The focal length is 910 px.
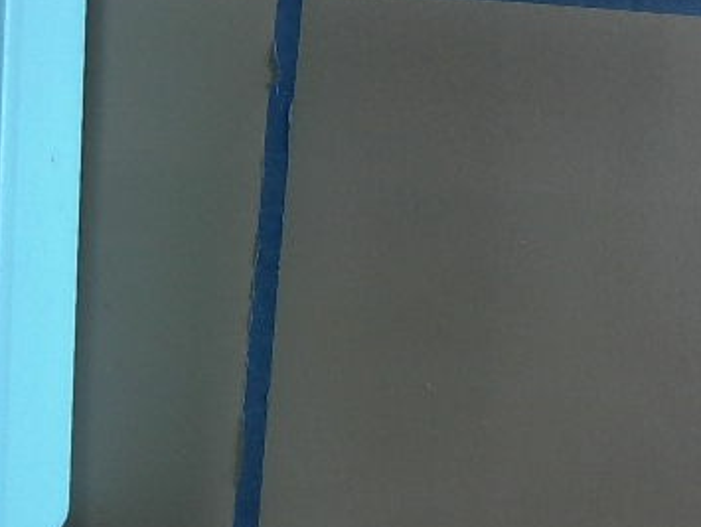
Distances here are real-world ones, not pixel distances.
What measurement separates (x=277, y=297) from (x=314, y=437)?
59 millimetres

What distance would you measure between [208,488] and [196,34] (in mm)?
183

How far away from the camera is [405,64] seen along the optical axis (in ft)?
1.20

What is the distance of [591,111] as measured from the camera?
364 millimetres

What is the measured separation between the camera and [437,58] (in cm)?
36.4

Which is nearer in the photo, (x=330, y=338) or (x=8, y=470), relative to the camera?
(x=8, y=470)

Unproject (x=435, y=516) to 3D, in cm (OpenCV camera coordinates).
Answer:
(3.4, 10.2, 37.3)

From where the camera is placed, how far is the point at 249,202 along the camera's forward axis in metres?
0.37

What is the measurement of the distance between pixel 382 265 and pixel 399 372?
4.4 centimetres

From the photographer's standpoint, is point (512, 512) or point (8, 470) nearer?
point (8, 470)

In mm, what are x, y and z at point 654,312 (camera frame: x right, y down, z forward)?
(123, 20, 368)

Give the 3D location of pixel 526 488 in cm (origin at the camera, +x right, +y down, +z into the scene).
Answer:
(7.1, 9.1, 37.2)

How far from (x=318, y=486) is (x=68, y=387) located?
4.20 inches

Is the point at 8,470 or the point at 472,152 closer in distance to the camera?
the point at 8,470

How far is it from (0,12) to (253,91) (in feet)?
0.40

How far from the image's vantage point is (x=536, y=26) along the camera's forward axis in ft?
1.19

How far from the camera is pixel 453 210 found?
367mm

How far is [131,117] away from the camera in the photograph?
0.37m

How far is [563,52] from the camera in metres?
0.36

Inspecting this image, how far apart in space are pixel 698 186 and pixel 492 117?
8.7 cm

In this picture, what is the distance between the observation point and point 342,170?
14.43 inches
